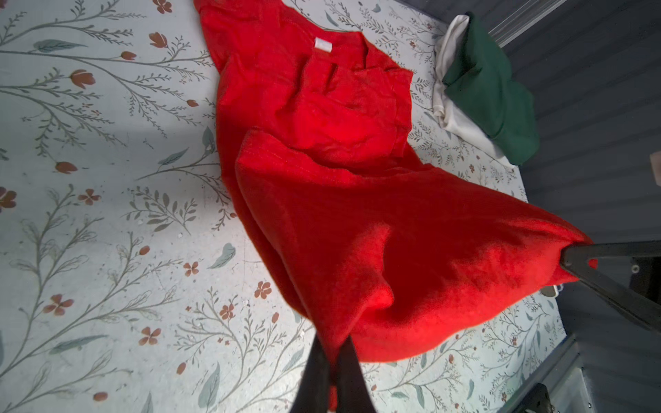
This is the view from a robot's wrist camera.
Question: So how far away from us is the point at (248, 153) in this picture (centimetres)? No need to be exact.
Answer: about 20cm

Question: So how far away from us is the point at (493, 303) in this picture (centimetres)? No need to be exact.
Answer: about 15cm

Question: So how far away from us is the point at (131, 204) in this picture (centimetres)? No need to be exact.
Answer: about 20cm

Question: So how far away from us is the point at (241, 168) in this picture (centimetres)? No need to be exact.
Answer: about 19cm

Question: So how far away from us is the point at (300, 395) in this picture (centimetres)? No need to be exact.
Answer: about 6cm

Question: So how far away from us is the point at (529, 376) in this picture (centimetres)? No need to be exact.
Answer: about 43cm

